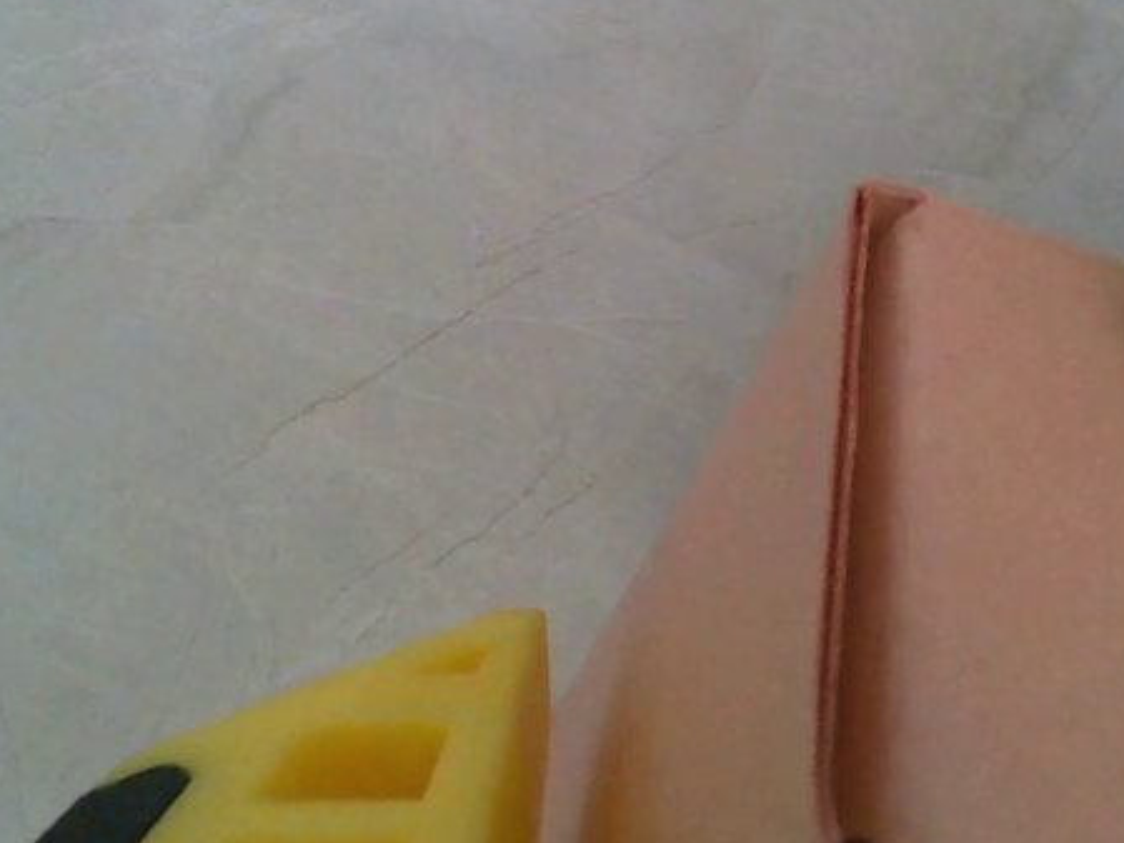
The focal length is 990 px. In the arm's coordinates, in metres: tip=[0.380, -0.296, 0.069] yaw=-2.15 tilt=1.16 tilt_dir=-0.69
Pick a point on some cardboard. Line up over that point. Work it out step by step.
Cardboard: at (967, 611)
Going straight down, the gripper lands at: (542, 785)
Offset right in the picture ≈ 0.016 m
Offset up in the picture ≈ -0.006 m (measured in the arm's xy plane; from this camera angle, the point appears above the landing spot)
Picture right, in the arm's axes = (cos(yaw), sin(yaw)) = (cos(-2.15), sin(-2.15)) = (-0.547, -0.837)
Picture up, in the arm's axes = (-sin(yaw), cos(yaw)) = (0.837, -0.547)
Move = offset right × picture right + offset up × picture up = 0.016 × (-0.547, -0.837) + (-0.006) × (0.837, -0.547) = (-0.014, -0.010) m
Target = tip + move = (0.380, -0.296) + (-0.014, -0.010) = (0.366, -0.306) m
Distance to move = √((-0.014)² + (-0.010)²) = 0.017 m
Already lined up (within 0.02 m)? 0.017 < 0.02, so yes
